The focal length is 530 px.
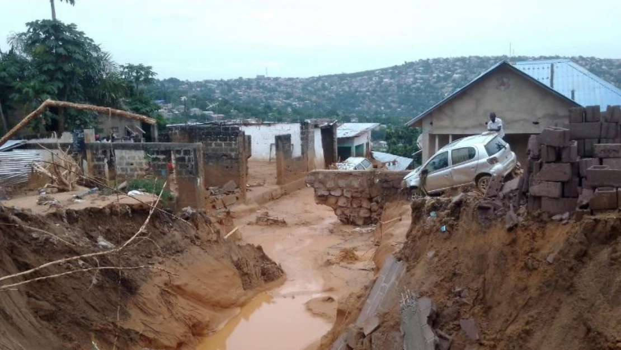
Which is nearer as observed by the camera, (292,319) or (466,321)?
(466,321)

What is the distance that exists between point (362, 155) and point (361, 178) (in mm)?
19731

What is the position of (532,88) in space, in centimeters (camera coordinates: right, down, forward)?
(708, -276, 1678)

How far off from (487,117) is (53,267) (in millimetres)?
14079

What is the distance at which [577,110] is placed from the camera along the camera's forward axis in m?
6.30

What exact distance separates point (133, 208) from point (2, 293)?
401 cm

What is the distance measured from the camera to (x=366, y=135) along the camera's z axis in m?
37.3

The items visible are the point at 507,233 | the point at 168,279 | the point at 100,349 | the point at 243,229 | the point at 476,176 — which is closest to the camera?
the point at 507,233

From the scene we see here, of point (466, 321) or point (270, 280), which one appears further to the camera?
point (270, 280)

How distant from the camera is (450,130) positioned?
1841 cm

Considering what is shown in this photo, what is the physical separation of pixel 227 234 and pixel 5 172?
878 centimetres

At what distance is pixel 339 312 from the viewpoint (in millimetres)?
8445

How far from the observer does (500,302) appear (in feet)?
18.5

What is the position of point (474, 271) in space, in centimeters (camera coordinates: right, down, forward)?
(193, 114, 619)

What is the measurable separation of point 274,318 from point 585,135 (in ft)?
23.4

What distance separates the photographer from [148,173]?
59.0 ft

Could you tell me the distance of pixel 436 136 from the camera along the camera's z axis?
18906mm

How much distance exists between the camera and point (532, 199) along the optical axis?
19.8 feet

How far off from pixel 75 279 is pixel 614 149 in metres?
7.75

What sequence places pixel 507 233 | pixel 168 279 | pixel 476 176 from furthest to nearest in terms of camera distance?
pixel 476 176 > pixel 168 279 > pixel 507 233

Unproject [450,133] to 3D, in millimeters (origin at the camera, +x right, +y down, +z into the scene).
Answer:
(4876, -1446, 18406)

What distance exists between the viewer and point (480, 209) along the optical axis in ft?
21.6

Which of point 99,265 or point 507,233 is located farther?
point 99,265
